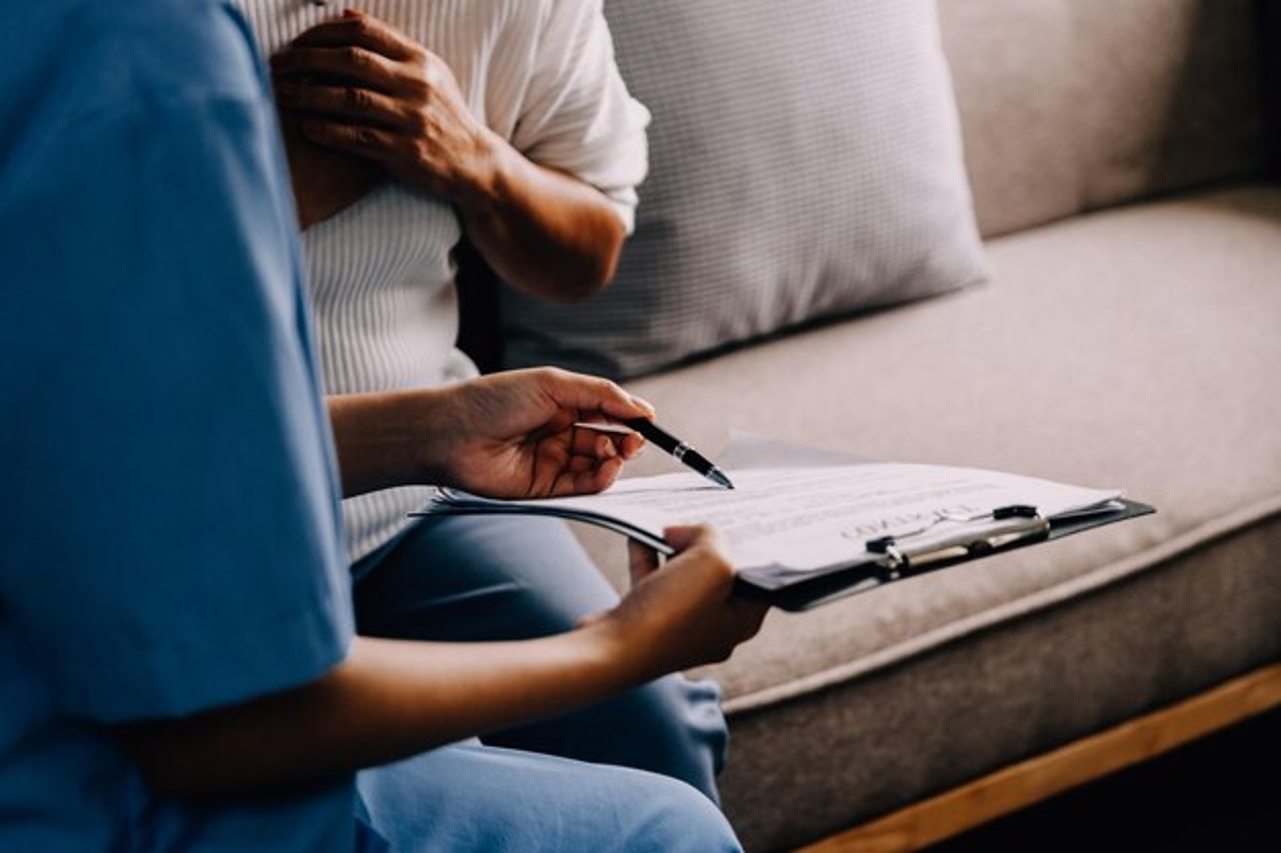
Query: Whats the length of the metal clip on clipboard seen at (x=960, y=539)
(A) 18 millimeters
(B) 31 millimeters
(C) 94 millimeters
(D) 54 millimeters
Result: (C)
Query: How far away from the viewer does the white paper form seen at (x=819, y=502) sit?
(A) 1642 millimeters
(B) 834 millimeters
(C) 1170 millimeters
Result: (C)
Query: Measure the white paper form seen at (x=819, y=502) for me, longest side.
(A) 212 millimeters
(B) 135 millimeters
(C) 333 millimeters
Result: (C)
